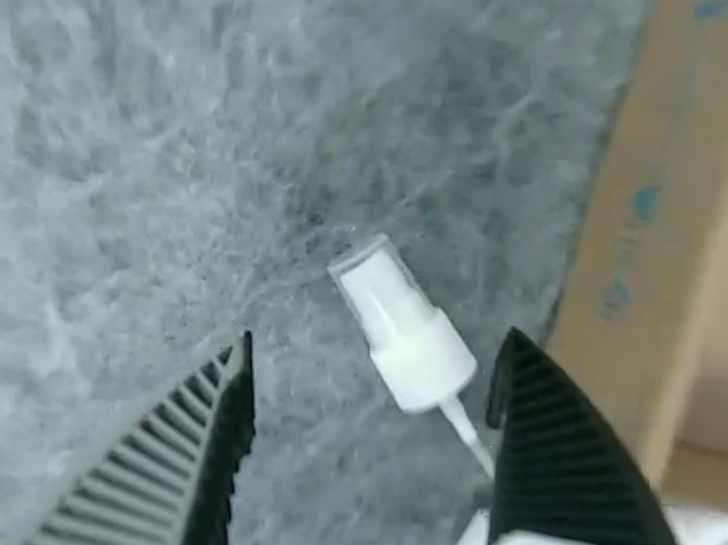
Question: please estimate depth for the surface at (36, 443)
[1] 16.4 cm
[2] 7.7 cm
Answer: [1]

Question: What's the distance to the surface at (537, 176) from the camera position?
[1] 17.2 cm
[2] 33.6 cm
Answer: [1]

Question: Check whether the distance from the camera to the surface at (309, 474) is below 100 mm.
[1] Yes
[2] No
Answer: [2]

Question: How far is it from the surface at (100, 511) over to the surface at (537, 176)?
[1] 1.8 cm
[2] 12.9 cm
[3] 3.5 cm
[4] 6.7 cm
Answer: [2]

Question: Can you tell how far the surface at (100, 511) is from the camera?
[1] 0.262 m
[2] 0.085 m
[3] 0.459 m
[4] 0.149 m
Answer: [2]

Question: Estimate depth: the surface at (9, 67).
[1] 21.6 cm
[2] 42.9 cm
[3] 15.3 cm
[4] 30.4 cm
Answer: [3]

